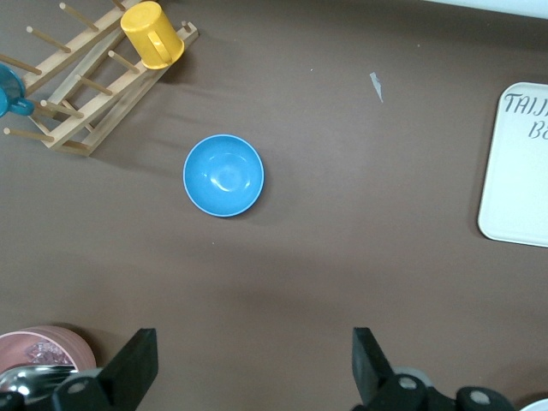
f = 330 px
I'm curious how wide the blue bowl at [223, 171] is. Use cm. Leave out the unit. 13.4
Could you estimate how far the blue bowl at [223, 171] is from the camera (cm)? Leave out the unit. 58.1
